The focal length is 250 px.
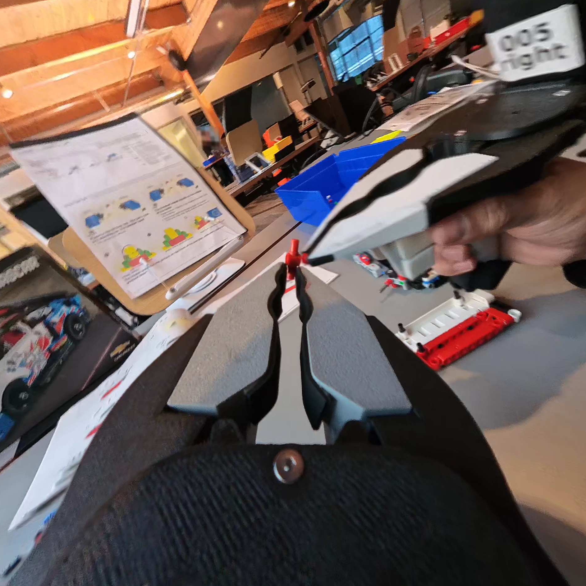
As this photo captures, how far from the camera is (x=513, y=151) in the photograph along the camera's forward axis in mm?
117

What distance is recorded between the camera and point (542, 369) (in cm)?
18.6

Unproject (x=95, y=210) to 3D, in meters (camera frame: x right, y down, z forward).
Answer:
(-0.396, -0.164, 0.498)

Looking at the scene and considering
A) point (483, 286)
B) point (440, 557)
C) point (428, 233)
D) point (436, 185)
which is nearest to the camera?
point (440, 557)

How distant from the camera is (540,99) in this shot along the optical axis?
0.129 meters

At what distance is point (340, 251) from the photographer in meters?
0.139

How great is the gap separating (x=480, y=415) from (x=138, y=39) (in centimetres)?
659.5

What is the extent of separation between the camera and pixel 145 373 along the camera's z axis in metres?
0.072

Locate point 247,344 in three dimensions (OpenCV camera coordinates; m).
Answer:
(-0.015, 0.017, 0.083)

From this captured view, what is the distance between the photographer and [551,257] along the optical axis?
17.0 cm

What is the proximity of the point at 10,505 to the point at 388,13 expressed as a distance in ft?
13.303

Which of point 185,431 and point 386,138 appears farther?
point 386,138

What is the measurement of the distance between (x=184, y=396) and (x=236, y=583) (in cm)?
3.9

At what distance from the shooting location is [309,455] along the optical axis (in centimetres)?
5.1

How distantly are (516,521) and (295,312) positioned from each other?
13.34 inches

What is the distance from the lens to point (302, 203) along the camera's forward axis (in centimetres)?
58.6

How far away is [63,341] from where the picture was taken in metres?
0.470

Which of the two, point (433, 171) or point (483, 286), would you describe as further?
point (483, 286)

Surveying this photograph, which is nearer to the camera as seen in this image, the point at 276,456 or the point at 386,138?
the point at 276,456

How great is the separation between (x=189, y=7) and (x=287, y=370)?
7.127 meters

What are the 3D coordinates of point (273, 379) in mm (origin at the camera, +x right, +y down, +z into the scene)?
(-6, 26, 75)

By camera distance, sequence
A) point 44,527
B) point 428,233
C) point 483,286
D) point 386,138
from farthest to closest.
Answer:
point 386,138
point 44,527
point 483,286
point 428,233
